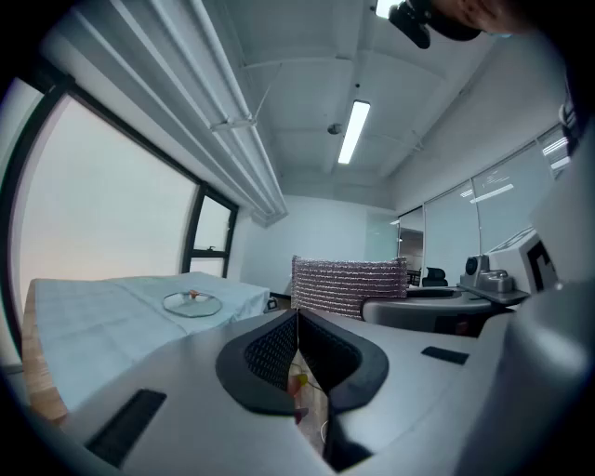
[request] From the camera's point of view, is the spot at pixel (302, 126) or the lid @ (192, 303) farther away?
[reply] I think the spot at pixel (302, 126).
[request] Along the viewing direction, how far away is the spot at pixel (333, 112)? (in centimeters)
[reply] Estimated at 174 centimeters.
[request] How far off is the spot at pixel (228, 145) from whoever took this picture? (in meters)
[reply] Its depth is about 1.13 meters.
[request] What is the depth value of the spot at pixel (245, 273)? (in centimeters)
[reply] The camera is 252 centimeters from the spot at pixel (245, 273).
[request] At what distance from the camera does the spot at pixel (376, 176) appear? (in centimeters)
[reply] Maybe 327 centimeters.
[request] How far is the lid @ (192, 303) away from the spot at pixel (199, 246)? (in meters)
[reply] Roughly 1.31 meters in a straight line.
